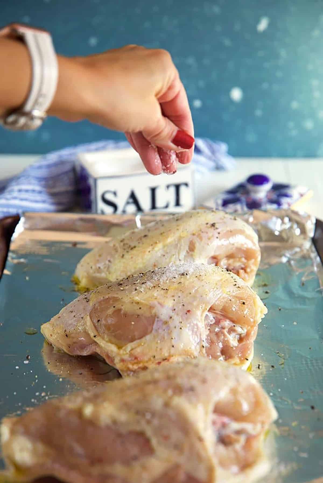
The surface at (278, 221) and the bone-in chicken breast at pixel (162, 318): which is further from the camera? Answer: The surface at (278, 221).
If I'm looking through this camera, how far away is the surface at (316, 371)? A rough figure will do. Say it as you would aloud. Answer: Seven hundred thirty-six millimetres.
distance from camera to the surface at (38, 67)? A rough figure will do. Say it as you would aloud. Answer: Six hundred seven millimetres.
